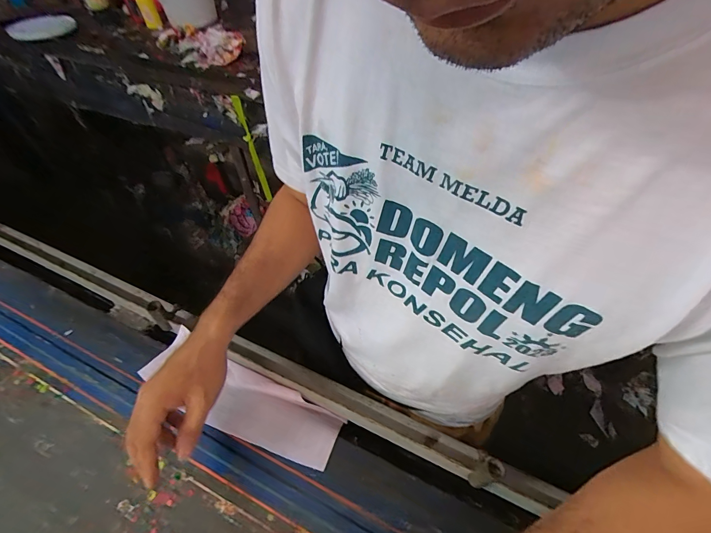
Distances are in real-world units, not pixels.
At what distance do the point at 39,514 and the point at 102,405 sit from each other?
0.126 m

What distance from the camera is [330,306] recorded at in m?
0.446

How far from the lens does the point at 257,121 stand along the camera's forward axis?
42.34 inches

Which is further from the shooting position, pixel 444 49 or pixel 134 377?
pixel 134 377

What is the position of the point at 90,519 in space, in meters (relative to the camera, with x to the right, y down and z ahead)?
(-0.313, 0.298, 0.414)

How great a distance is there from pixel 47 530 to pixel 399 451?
16.91 inches

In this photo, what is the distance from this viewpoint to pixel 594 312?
0.220 meters

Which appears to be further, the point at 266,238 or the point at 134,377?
the point at 134,377

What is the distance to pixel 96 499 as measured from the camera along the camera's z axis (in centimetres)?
42.4

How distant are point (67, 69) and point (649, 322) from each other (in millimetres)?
1796

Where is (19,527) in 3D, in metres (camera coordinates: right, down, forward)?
(-0.388, 0.300, 0.405)

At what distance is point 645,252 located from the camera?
181mm

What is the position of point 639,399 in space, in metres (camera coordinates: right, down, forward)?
(1.055, 0.494, 1.303)

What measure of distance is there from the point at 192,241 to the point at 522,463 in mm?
1816

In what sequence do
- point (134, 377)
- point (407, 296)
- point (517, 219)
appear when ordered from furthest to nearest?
point (134, 377), point (407, 296), point (517, 219)

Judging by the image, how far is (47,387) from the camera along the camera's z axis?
0.504 metres

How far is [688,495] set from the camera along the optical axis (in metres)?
0.277

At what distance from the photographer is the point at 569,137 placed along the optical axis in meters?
0.173

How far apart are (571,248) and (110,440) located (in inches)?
22.36

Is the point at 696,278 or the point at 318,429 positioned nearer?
the point at 696,278

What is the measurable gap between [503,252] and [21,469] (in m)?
0.619

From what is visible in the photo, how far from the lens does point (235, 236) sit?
1815 mm

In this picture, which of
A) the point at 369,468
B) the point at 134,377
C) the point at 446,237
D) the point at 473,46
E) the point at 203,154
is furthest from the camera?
the point at 203,154
